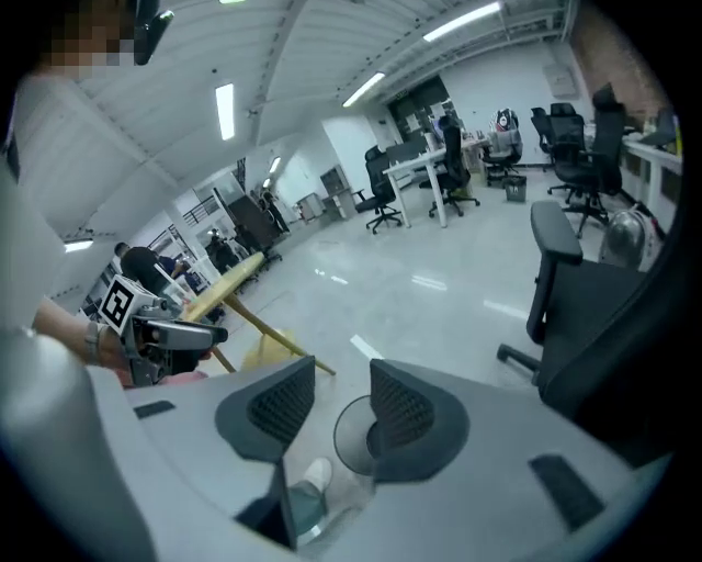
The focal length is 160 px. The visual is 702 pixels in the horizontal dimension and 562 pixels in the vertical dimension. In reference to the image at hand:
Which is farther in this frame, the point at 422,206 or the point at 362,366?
the point at 422,206

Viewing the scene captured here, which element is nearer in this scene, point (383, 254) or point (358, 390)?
point (358, 390)

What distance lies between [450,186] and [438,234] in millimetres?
647

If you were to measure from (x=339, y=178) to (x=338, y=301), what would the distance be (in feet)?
10.354

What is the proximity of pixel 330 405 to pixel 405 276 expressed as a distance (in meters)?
1.001

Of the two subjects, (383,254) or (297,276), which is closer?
(383,254)

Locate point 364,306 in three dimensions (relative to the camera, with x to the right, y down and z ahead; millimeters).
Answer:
(152, 186, 1180)

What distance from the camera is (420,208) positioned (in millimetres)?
2273

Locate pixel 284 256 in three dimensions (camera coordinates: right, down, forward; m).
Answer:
(-1.333, -0.562, 3.607)

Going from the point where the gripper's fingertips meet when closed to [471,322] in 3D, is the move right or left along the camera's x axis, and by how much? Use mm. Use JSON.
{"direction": "right", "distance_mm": 651}

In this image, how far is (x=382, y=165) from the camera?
1.923 meters

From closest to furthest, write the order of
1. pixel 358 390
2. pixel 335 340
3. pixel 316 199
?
1. pixel 358 390
2. pixel 335 340
3. pixel 316 199

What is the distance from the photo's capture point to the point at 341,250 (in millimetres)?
2258

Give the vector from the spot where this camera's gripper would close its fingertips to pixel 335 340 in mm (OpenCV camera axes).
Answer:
(-49, 337, 939)

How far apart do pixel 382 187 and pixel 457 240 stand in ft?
3.763

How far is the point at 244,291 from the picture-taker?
9.874 ft

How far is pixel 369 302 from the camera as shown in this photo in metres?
1.195

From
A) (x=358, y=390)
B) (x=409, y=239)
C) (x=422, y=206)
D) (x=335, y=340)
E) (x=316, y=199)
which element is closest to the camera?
(x=358, y=390)

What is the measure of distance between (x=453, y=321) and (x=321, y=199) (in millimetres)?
4399

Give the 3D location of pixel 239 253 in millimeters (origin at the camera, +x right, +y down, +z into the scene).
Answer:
(-2244, -609, 3219)

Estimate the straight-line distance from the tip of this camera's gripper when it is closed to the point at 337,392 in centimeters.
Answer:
82.5

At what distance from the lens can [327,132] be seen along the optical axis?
273.7 centimetres

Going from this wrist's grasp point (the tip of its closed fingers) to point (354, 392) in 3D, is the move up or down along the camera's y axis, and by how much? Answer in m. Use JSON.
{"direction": "down", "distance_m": 0.488}

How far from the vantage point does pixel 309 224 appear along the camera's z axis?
13.301 ft

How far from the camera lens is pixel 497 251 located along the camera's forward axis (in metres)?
0.940

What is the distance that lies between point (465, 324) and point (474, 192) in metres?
2.349

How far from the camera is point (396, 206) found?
9.120ft
